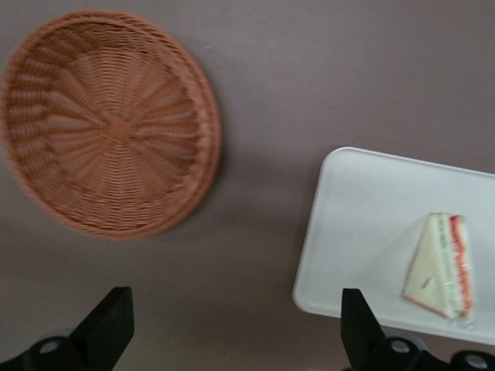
Where do I need to move, side to side and up and down, to be pointing at the basket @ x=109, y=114 (meters)? A rough figure will do. Use a full sentence.
To aim the arm at the basket, jog it 0.20m left and 0.08m up.
Project the fingertip-to-basket vector onto the approach axis: how long is it (meters)? A rough figure will do. Use a full sentence.
Only counting the approach direction, the basket is forward of the fingertip plane by 0.34m.
